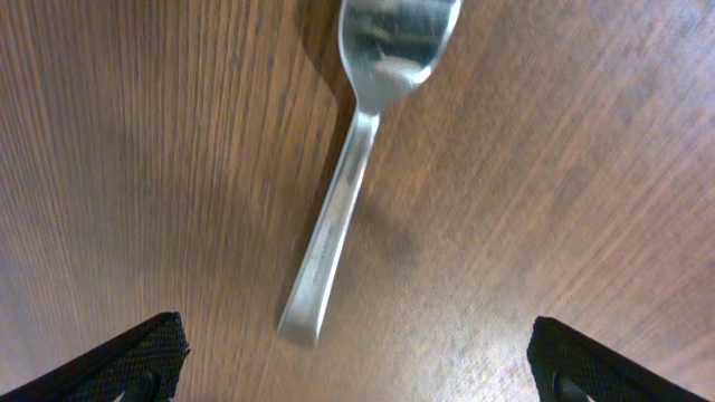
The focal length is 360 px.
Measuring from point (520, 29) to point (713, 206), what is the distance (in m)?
0.082

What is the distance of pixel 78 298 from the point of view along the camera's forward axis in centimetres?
18.6

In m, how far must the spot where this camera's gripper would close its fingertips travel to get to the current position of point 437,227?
0.053

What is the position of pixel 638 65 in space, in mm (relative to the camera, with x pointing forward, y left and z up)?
(96, -76, 36)

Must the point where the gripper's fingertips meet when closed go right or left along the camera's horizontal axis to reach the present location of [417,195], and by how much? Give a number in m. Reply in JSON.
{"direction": "right", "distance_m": 0.022}

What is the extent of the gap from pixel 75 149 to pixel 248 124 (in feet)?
0.247

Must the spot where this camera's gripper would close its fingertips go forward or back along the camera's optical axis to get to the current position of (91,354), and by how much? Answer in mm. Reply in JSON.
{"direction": "back", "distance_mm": 26}

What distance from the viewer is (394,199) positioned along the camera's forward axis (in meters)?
0.127

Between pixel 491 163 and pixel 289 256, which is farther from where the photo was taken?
pixel 289 256

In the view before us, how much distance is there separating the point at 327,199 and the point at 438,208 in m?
0.039

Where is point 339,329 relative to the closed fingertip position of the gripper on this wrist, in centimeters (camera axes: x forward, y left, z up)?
(6.9, 0.7, -2.4)

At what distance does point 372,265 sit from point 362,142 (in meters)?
0.051

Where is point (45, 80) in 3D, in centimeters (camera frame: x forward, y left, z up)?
(12.8, 11.0, 4.2)

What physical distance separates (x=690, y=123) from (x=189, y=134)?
156 mm

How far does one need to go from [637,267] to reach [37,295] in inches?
10.85

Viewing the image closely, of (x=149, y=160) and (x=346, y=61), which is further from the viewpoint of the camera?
(x=149, y=160)

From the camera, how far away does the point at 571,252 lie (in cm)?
12.6

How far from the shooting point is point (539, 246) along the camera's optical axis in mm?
127

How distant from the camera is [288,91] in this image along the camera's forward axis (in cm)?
11.5

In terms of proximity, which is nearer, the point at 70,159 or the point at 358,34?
the point at 358,34

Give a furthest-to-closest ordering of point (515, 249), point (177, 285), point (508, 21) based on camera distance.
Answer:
point (177, 285) → point (515, 249) → point (508, 21)

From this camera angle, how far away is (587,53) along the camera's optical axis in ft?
0.317

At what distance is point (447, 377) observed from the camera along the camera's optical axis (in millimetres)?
168

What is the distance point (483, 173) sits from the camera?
118mm

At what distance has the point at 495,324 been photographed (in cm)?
14.7

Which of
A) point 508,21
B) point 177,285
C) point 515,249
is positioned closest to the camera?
point 508,21

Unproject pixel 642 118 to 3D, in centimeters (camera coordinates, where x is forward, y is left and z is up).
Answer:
(10.2, -8.2, 2.3)
